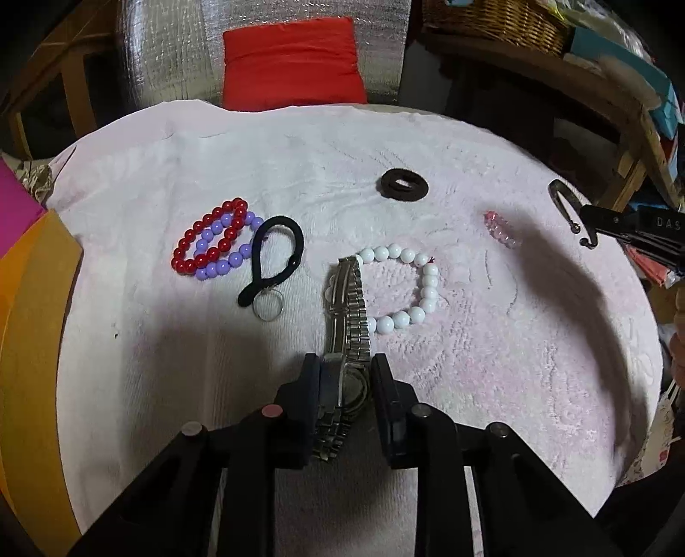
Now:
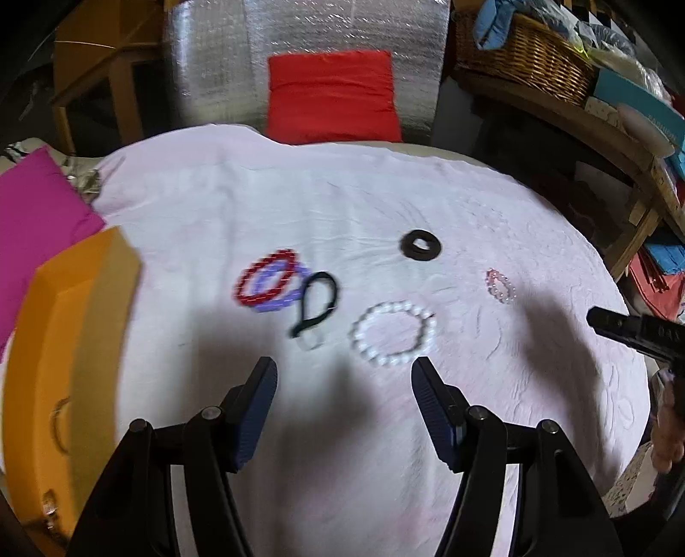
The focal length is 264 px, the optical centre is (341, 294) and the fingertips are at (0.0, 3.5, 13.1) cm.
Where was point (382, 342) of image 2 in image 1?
[368, 301]
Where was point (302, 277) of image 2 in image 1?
[254, 229]
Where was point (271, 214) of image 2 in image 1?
[220, 170]
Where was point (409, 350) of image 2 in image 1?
[406, 309]
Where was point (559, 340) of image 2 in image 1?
[577, 290]
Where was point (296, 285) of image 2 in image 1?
[247, 239]
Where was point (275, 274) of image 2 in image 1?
[221, 231]
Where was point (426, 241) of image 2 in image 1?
[408, 181]
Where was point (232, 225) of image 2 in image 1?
[175, 189]
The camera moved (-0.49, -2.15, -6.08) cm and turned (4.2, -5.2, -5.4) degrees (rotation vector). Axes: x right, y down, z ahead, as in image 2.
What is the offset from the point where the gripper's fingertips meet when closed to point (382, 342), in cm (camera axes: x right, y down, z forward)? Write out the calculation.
Match in image 1: (368, 301)
Lens distortion: small
Without the rotation = (368, 301) rotated by (-4.2, 5.2, 5.4) degrees = (391, 324)
Parallax in y = 324 - 342 = -18 px
Pixels from centre = 324 - 294 = 30 px
Depth = (focal length * move down - pixels from centre * move ahead) / parallax = (264 * (-2.15) - 30 * (-6.08)) / (-18) = (-567.6 - (-182.4)) / (-18) = -385.2 / (-18) = 21.4 cm
Right of the camera = (x - centre x) * depth / focal length = (382 - 341) * 21.4 / 264 = 3.3 cm
Down from the camera = (y - centre y) * depth / focal length = (342 - 294) * 21.4 / 264 = 3.9 cm
Offset = (right, down, depth) - fingertips = (3.3, 3.9, 21.4) - (0.0, 3.5, 13.1) = (3.3, 0.4, 8.3) cm
Would closing now pinch that exact spot? no
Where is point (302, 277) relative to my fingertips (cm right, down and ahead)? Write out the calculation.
Match in image 1: (254, 229)
Lens distortion: too large to triangulate
Depth ≈ 24.2 cm
Right of the camera = (x - centre x) * depth / focal length = (302 - 341) * 24.2 / 264 = -3.6 cm
Down from the camera = (y - centre y) * depth / focal length = (277 - 294) * 24.2 / 264 = -1.6 cm
Offset = (right, down, depth) - fingertips = (-3.6, -1.6, 24.2) - (0.0, 3.5, 13.1) = (-3.6, -5.1, 11.1) cm
Would closing now pinch that exact spot? no
